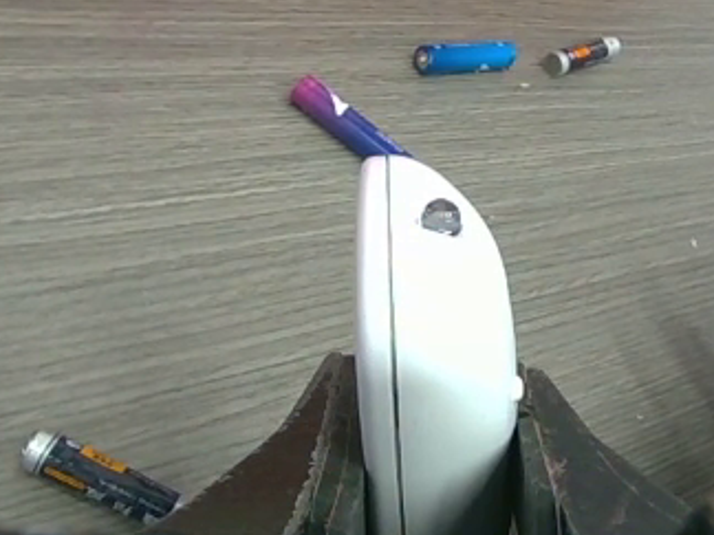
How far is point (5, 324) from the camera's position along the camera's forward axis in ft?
0.69

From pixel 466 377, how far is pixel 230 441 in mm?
127

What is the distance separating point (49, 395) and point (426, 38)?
7.62 inches

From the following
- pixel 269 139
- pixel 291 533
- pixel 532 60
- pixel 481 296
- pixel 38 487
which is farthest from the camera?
pixel 532 60

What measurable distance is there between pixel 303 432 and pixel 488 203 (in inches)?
7.59

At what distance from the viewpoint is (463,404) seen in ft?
0.32

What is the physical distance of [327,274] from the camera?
9.96 inches

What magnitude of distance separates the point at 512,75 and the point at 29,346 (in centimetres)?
20.8

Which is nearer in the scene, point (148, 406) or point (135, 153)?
point (148, 406)

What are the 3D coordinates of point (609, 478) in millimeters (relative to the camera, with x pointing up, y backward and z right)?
(-23, -91, 27)

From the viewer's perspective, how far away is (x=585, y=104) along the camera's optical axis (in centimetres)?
34.5

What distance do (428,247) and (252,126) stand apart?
0.18 metres

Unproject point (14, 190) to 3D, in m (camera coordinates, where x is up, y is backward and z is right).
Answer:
(0.019, -0.231, -0.086)

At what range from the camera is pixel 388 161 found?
0.12 meters

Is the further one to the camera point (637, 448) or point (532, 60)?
point (532, 60)

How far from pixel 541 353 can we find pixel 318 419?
6.37 inches

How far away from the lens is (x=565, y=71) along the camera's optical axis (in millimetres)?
345

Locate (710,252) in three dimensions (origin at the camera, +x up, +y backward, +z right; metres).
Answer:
(0.006, -0.325, 0.139)

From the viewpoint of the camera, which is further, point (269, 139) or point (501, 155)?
point (501, 155)

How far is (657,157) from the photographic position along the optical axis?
34.5cm

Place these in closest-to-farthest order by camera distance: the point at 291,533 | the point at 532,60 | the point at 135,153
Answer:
the point at 291,533, the point at 135,153, the point at 532,60

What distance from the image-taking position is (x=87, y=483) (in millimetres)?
191

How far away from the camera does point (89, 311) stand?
22.0 cm
